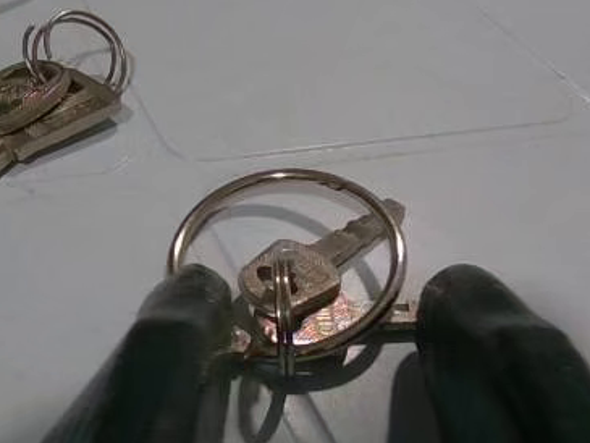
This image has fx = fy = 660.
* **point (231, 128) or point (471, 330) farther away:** point (231, 128)
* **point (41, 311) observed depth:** 10.8 cm
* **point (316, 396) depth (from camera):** 10.3 cm
